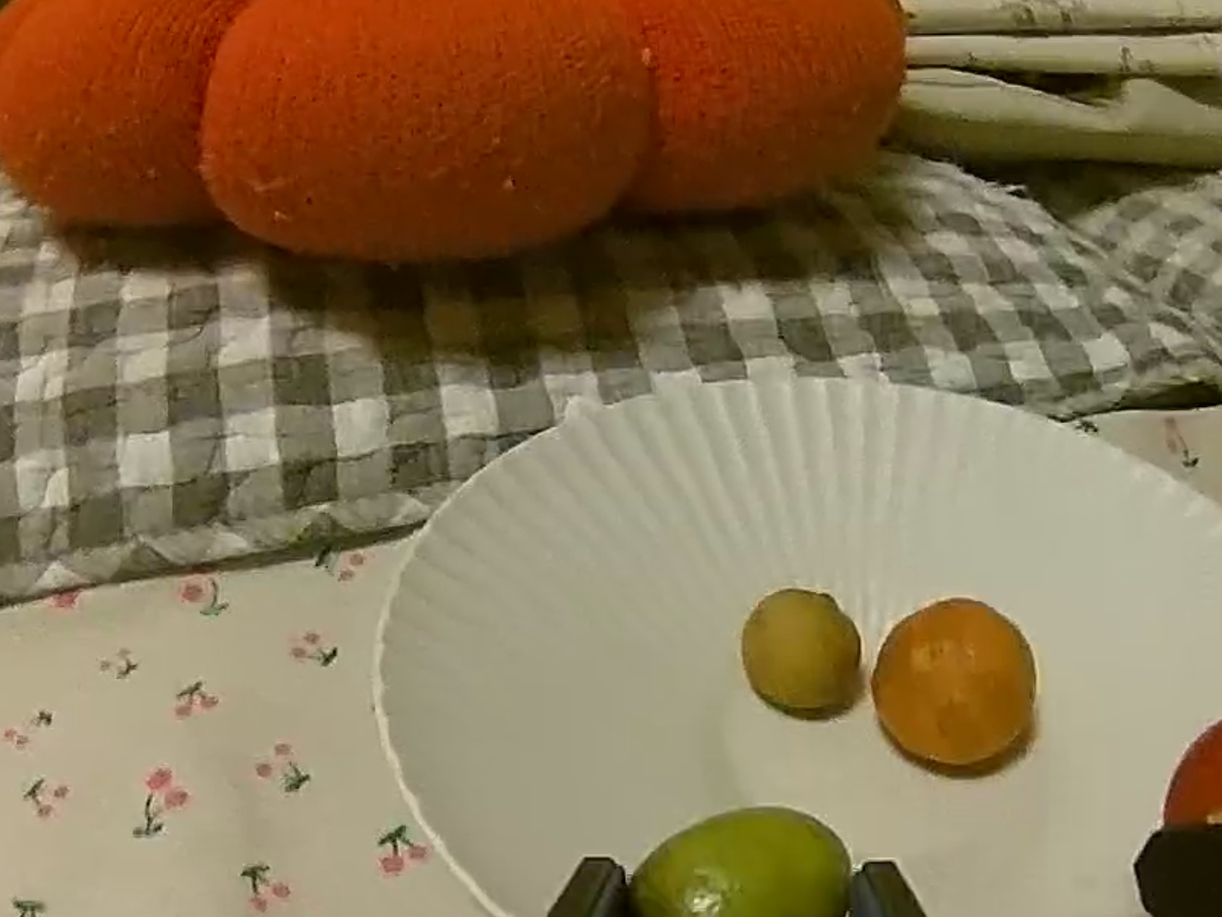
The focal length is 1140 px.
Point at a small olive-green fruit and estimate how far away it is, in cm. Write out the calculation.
Position in the image: (798, 652)
Endpoints: (800, 588), (800, 719)
Apparent size = 719 - 588 = 131 px
Real size: about 3.0 cm
Depth = focal length * real size / apparent size = 1140 * 3.0 / 131 = 26.1 cm
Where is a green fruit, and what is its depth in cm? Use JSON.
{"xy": [742, 904], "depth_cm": 14.7}
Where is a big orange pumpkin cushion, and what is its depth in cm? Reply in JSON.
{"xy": [437, 54], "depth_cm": 27.1}
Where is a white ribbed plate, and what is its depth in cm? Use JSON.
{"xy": [604, 496], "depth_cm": 28.4}
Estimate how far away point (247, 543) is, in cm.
28.7
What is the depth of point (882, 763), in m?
0.259
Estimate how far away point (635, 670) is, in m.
0.259
